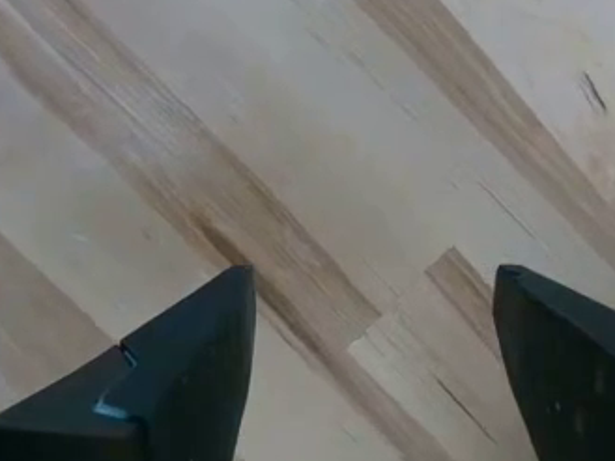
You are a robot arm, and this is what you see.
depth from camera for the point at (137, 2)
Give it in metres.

It's about 0.159 m away.

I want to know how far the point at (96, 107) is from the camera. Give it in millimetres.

The camera is 161 mm from the point at (96, 107).

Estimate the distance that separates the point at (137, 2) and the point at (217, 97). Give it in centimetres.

Best guess: 3.2 cm.

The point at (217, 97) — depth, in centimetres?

16.4 cm, roughly.

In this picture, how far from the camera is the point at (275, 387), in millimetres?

Estimated at 177 mm.

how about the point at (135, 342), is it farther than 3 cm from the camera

Yes.

